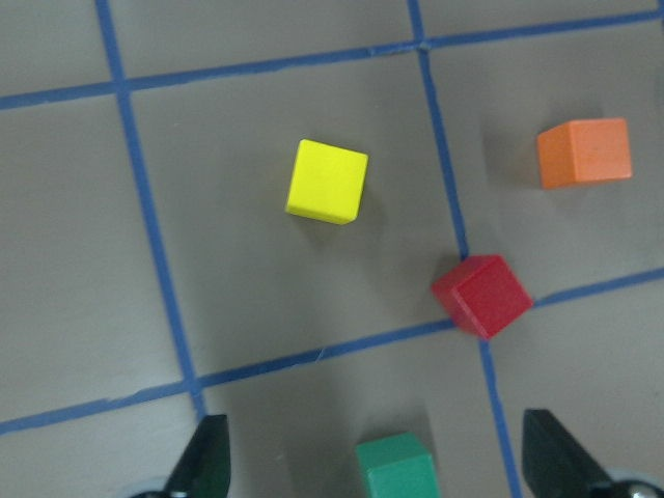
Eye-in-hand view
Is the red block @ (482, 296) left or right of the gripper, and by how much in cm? 9.6 right
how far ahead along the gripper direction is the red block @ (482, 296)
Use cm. 20.1
